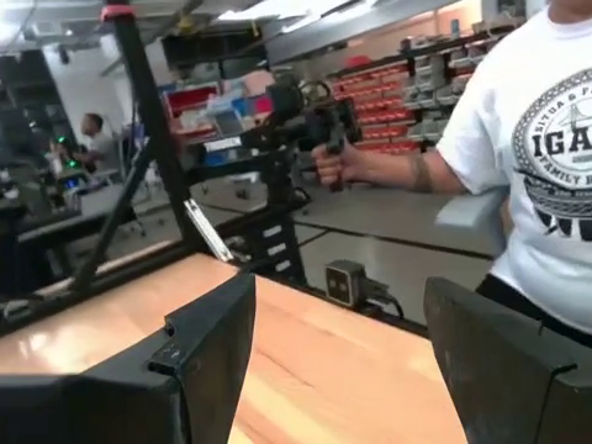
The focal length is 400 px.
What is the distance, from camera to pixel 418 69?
3214 mm

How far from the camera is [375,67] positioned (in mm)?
3602

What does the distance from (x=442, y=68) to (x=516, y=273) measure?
2.754m

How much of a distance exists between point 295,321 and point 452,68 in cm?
314.5

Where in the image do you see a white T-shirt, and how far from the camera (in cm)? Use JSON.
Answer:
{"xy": [582, 160], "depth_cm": 56.5}

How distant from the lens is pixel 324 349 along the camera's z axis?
0.412 meters

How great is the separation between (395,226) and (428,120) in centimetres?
107.7

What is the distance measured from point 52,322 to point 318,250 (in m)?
2.232

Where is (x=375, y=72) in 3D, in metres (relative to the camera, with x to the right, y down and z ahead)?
(0.724, -1.361, 3.614)

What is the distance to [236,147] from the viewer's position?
2.757ft

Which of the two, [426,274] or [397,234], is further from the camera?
[397,234]

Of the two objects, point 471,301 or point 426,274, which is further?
point 426,274

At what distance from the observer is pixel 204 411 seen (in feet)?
0.210

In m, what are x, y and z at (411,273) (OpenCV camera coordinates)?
(0.632, 0.280, 2.168)

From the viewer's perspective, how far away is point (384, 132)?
12.224ft

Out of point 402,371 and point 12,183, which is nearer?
point 402,371

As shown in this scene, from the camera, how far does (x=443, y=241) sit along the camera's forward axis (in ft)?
8.063

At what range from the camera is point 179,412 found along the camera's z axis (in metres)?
0.054

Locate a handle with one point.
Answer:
[334, 136]
